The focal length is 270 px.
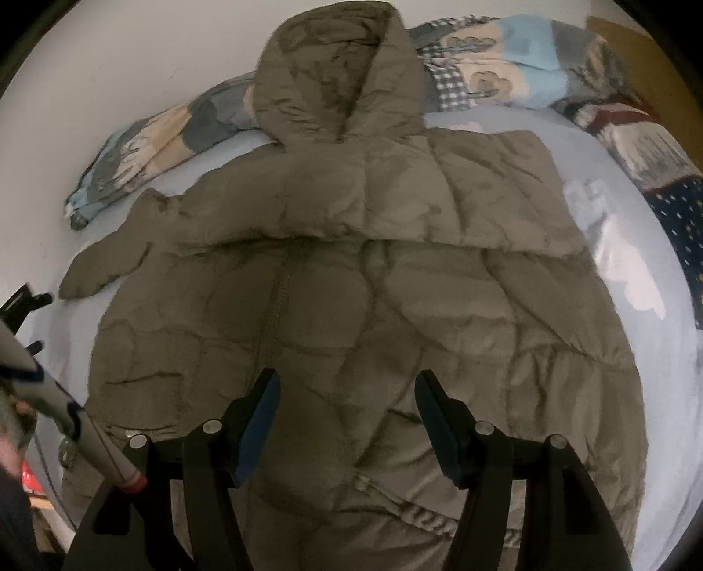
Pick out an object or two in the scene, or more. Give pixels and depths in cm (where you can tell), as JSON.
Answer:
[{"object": "bed", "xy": [637, 352]}, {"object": "olive puffer jacket", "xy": [352, 281], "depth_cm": 18.1}]

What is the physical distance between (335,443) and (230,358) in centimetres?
8.9

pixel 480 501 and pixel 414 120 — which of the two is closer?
pixel 480 501

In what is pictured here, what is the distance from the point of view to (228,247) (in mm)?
230

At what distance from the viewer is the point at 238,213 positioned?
23.8 cm

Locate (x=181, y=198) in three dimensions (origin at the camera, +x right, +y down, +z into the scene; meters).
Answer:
(-0.246, -0.155, 0.324)

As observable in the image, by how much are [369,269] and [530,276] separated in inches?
4.59

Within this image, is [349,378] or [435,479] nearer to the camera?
[435,479]

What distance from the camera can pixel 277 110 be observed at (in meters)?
0.31

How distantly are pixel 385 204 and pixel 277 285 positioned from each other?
10.1 cm

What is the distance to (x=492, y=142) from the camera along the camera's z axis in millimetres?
226

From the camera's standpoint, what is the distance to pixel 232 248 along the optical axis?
0.744 ft

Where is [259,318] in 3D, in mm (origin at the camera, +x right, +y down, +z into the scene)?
(-60, 11, 178)

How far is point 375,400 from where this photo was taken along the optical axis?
13.6 centimetres

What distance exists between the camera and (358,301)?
0.17 metres

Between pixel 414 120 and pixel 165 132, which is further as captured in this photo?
pixel 165 132

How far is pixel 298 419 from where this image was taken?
0.14 metres

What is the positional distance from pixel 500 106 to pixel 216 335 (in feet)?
1.96
